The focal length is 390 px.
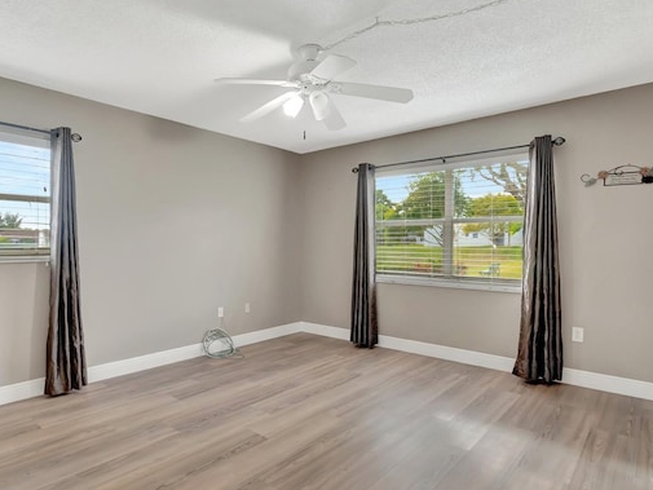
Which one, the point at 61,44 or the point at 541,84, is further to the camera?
the point at 541,84

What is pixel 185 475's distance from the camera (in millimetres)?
2112

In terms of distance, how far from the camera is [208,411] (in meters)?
2.90

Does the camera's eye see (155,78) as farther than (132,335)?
No

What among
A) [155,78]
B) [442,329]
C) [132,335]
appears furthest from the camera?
[442,329]

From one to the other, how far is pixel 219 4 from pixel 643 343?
402 centimetres

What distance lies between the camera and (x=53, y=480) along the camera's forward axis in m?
2.00

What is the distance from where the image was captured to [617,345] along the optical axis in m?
3.53

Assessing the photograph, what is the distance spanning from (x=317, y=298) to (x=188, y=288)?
1.91 m

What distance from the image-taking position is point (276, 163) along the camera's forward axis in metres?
5.31

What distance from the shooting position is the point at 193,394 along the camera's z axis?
10.5ft

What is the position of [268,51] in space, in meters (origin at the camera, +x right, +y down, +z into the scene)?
(-0.39, -1.29, 2.56)

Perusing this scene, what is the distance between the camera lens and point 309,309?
5595 millimetres

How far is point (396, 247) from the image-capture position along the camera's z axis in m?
4.93

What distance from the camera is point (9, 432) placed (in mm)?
2462

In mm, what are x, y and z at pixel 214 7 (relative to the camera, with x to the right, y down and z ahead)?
(-615, -1293, 2072)

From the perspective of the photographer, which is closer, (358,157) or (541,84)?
(541,84)

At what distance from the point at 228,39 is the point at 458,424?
3.01 metres

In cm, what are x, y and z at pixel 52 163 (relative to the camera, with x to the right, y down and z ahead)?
(-232, -69, 313)

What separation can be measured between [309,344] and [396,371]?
1319 mm

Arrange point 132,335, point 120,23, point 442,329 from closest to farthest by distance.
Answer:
point 120,23 < point 132,335 < point 442,329

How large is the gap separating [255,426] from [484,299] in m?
2.66

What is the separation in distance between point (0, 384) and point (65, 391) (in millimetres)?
455
